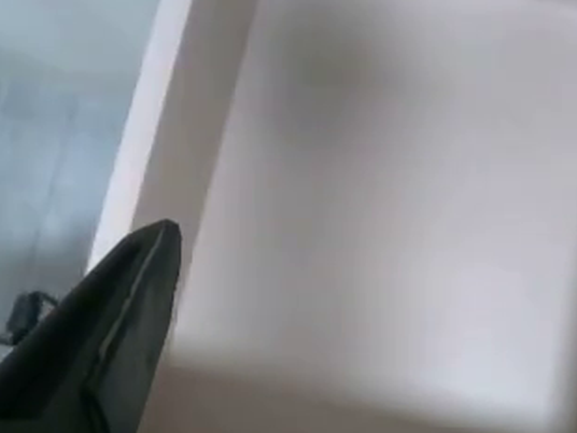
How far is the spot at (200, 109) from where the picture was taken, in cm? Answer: Close to 44.9 cm.
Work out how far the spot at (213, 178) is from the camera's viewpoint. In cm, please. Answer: I'd estimate 50.0 cm.
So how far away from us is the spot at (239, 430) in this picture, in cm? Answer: That's 47.0 cm.
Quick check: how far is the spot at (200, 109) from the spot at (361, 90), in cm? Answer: Just about 13.7 cm.
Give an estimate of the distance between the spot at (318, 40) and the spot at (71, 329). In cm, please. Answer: About 45.4 cm.
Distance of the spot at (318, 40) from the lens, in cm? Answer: About 51.2 cm.
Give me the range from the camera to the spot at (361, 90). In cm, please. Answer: Its depth is about 50.5 cm.
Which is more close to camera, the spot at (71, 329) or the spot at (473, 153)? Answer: That would be the spot at (71, 329).
